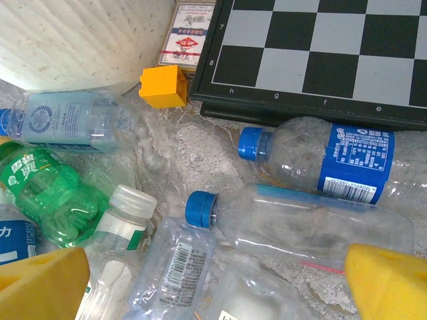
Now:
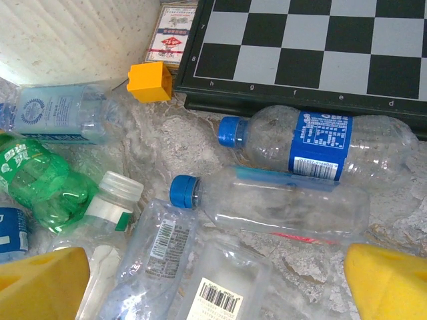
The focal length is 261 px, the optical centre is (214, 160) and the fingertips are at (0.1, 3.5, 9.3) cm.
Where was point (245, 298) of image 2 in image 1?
out of view
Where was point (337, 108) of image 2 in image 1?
[374, 121]
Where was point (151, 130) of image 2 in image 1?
[164, 138]
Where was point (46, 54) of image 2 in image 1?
[53, 59]
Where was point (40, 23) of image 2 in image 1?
[46, 27]
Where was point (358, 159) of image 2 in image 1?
[402, 183]
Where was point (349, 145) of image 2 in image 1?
[391, 167]
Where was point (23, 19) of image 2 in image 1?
[27, 23]
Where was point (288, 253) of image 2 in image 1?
[314, 278]
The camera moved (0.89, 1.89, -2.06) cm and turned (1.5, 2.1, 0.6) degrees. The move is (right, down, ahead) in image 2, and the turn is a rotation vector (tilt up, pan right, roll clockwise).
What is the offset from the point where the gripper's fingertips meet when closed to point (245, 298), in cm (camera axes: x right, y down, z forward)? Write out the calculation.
Same point in image 1: out of view, so can't triangulate
Depth by eye: about 18.8 cm
Right of the camera: about 2.2 cm
Down from the camera: about 10.1 cm
Offset = (right, down, depth) - fingertips = (2.2, 10.1, 18.8) - (0.1, 3.5, 9.3) = (2.1, 6.6, 9.5) cm
Between the fingers? no
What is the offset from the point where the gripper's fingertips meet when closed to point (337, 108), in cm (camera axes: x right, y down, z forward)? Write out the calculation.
Same point in image 1: (374, 121)
Lens distortion: small
With the camera's turn undone = (374, 121) rotated by (-1.5, -2.1, -0.6) degrees = (360, 127)
Parallax in x = 360 - 337 = 23 px
Pixels from centre = 360 - 214 = 146 px
Depth = (focal length * move right - pixels from centre * move ahead) / parallax = (261 * 0.89 - 146 * (-2.06)) / 23 = (232.29 - (-300.76)) / 23 = 533.05 / 23 = 23.2 cm
Right of the camera = (x - centre x) * depth / focal length = (337 - 214) * 23.2 / 261 = 10.9 cm
Down from the camera = (y - centre y) * depth / focal length = (108 - 160) * 23.2 / 261 = -4.6 cm
Offset = (right, down, depth) - fingertips = (10.9, -4.6, 23.2) - (0.1, 3.5, 9.3) = (10.8, -8.1, 13.9) cm
Between the fingers? no
